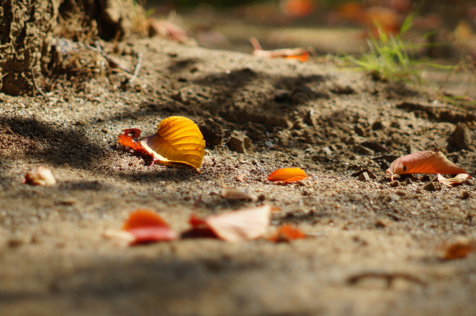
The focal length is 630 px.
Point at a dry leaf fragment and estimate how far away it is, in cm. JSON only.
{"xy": [170, 141], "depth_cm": 53.4}
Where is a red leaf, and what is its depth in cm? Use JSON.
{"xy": [233, 225], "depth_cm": 41.9}
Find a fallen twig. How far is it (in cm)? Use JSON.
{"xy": [386, 278], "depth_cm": 38.2}
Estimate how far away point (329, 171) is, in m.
0.56
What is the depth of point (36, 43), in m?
0.58
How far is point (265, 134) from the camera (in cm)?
60.5
